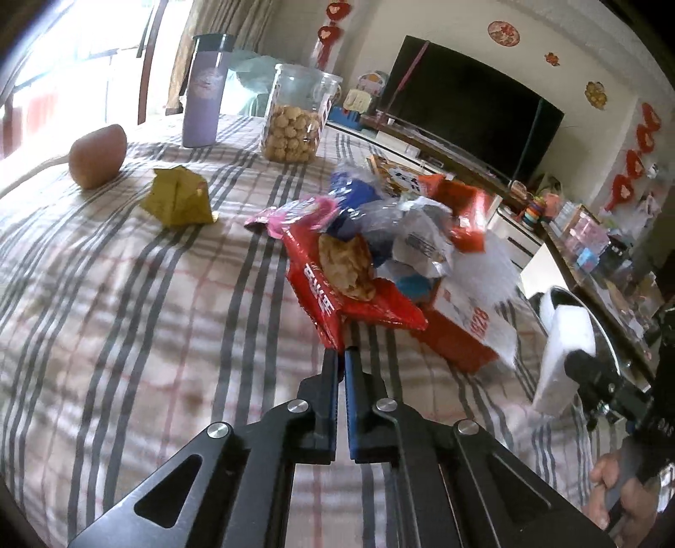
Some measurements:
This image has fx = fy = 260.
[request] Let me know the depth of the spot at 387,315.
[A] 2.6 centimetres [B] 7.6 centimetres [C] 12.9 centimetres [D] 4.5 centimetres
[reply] C
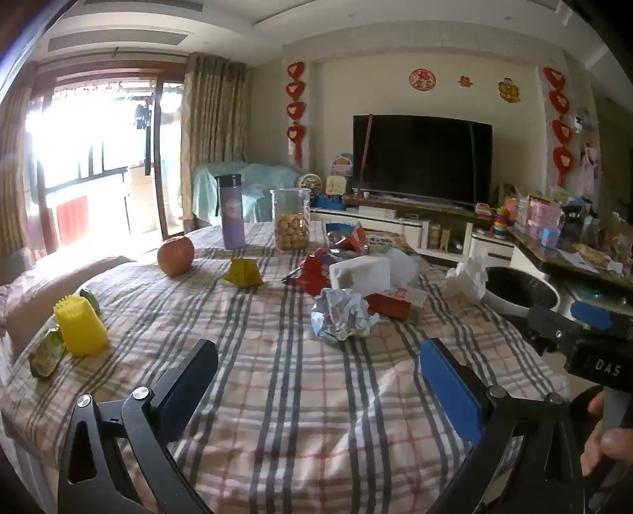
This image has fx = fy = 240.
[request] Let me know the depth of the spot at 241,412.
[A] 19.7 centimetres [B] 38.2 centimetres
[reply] A
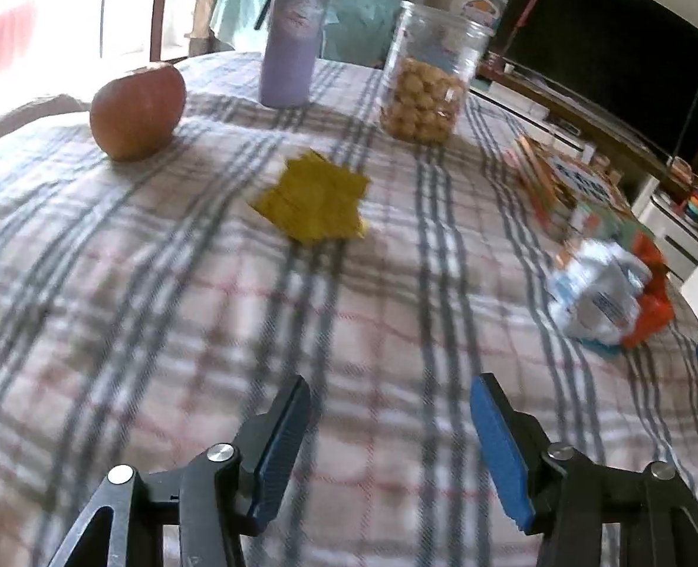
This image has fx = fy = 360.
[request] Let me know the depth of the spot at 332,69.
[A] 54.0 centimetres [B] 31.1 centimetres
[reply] A
